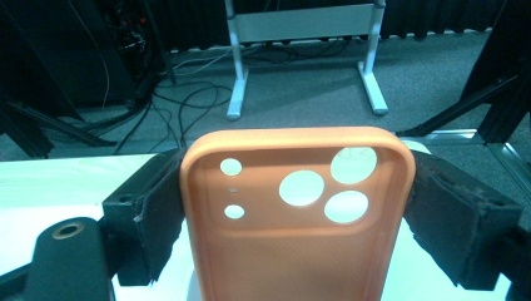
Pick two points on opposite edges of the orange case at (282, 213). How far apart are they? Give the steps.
Physical span ≈ 7.0 cm
Edges: (185, 213), (401, 213)
Span in pixels = 401 - 185 = 216 px
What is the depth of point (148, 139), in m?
1.398
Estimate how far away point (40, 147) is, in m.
1.308
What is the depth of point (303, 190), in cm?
29.9
